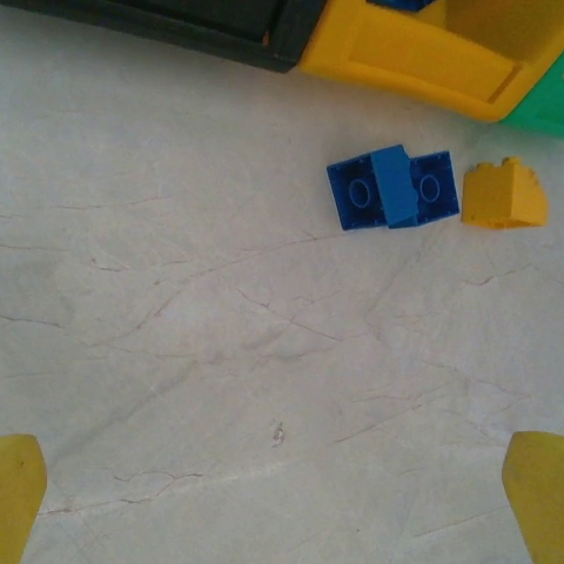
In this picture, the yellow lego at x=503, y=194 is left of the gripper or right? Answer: right
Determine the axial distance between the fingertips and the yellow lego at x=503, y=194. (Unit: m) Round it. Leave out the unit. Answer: 0.17
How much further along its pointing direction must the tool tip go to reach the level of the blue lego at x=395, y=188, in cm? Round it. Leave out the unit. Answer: 13
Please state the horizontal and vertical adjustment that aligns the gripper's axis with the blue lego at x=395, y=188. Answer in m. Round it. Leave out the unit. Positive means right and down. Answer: (0.05, -0.02)
